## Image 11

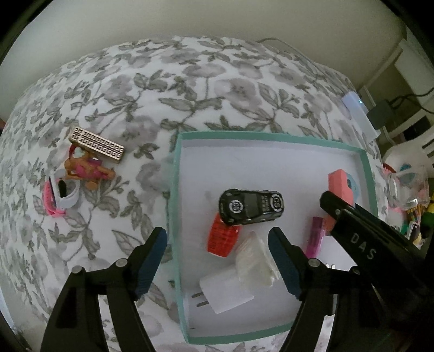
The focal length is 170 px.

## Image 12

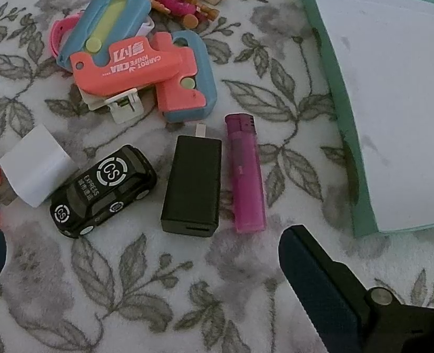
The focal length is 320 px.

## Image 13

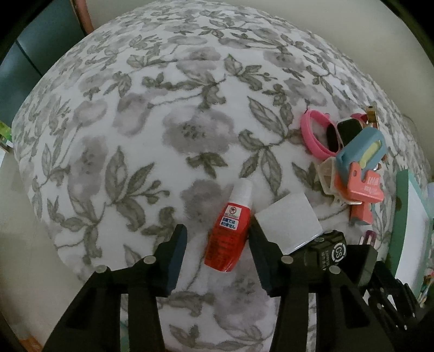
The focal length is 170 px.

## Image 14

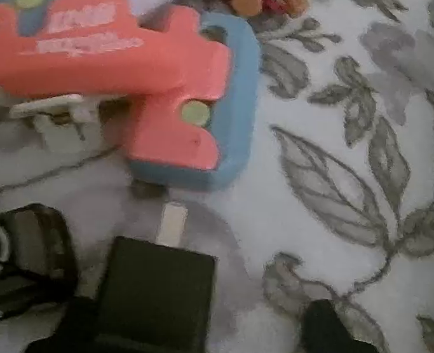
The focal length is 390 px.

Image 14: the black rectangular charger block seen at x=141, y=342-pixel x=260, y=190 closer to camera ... black rectangular charger block seen at x=141, y=342
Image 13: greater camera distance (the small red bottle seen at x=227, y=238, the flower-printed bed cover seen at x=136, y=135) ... flower-printed bed cover
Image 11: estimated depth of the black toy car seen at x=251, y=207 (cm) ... 14.5
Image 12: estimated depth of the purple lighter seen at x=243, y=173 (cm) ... 21.0
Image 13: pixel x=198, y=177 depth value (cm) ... 14.4
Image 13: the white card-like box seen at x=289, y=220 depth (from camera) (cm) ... 11.4
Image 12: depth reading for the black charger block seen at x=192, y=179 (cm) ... 17.5
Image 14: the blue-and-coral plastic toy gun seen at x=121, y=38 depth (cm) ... 10.6
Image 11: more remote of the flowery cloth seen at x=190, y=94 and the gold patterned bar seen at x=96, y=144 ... flowery cloth
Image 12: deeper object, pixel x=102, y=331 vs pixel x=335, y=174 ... pixel x=335, y=174
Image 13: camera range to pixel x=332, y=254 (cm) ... 10.9
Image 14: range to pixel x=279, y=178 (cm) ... 13.9
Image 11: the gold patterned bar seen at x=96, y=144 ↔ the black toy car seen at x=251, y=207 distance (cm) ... 18.9
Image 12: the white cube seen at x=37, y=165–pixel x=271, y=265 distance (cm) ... 16.0
